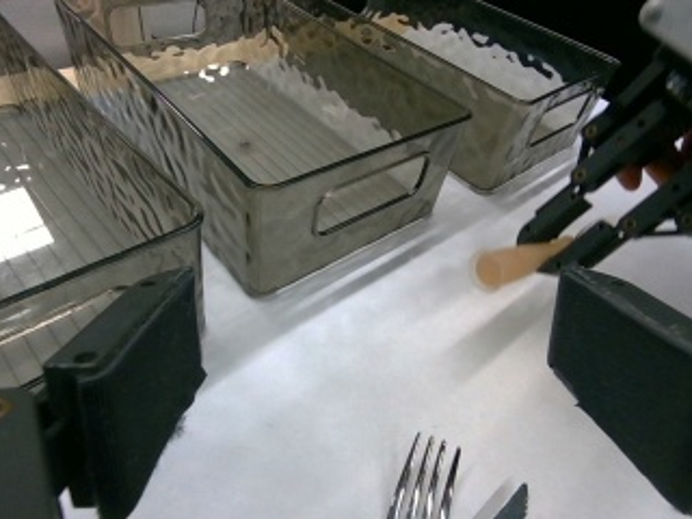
Measured from the camera, the spot at <362, 491> is 193 mm away.
The depth offset of the spot at <541, 290> relative to the spot at <494, 476> is 88 mm.
Relative to the camera, the handle seen at <517, 260> sits at a depth of 241 mm.
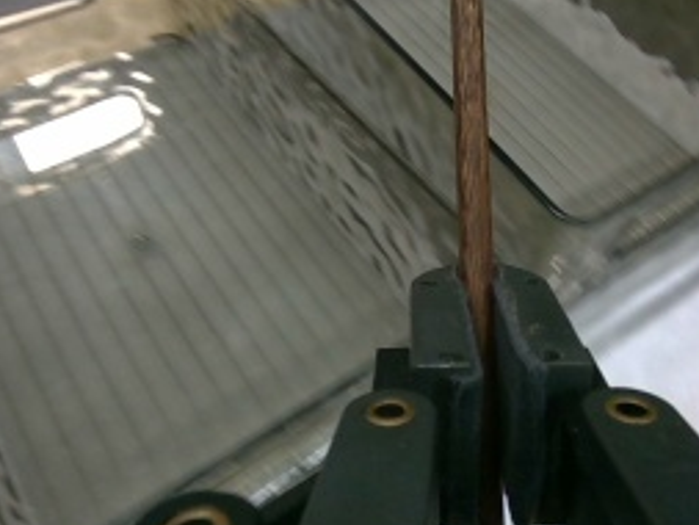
Measured from the camera, the spot at <117, 266> is 261 mm away.
Relative to the camera, the spot at <283, 302> sits at a depth of 250 mm.
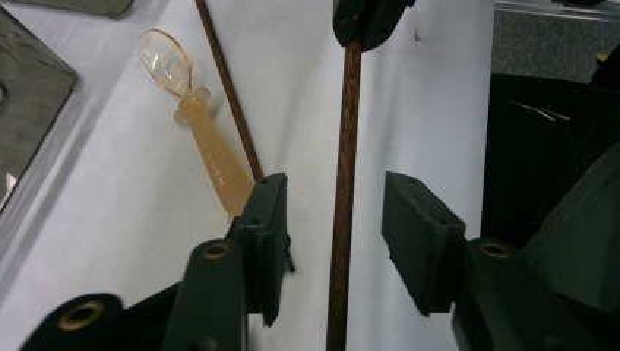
Measured from the camera, the chopstick seen at <344, 182> is 94 mm away.
Relative to the camera, the spot at <12, 206> sits at a depth of 176 mm.
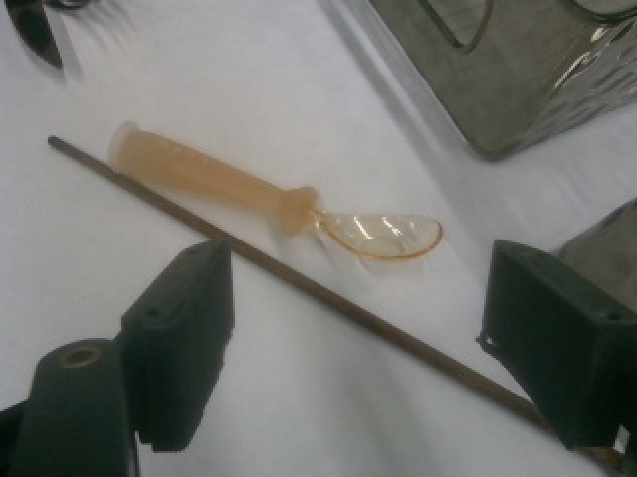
Measured from the camera, the thin brown chopstick seen at <146, 195> is 174 mm away.
Relative to the camera, the translucent orange spoon seen at <217, 179> sits at a depth of 174 mm.
